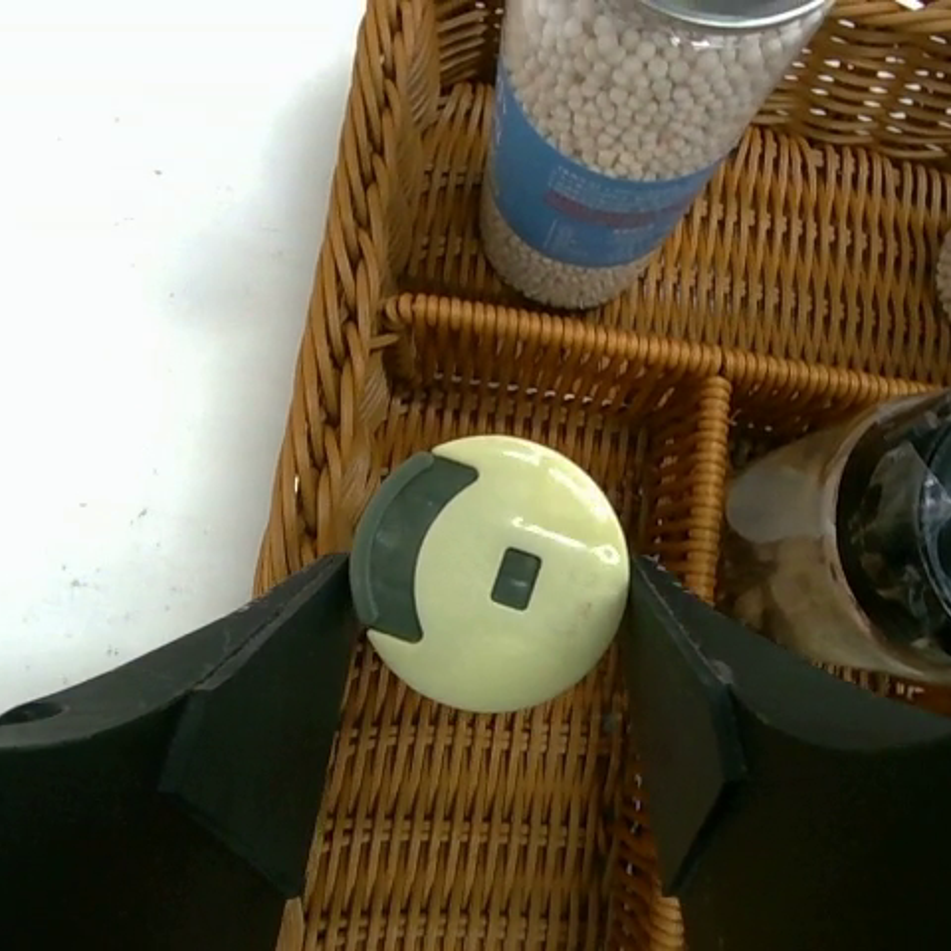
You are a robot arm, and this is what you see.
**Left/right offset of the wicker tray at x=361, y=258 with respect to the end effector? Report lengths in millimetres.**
It comes to 33 millimetres left.

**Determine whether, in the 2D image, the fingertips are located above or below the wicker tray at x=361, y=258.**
In the 2D image, the fingertips are below the wicker tray at x=361, y=258.

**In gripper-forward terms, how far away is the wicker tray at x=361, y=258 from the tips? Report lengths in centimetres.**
Approx. 8.7 centimetres.

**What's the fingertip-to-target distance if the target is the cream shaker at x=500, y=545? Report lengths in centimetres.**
I estimate 2.4 centimetres.

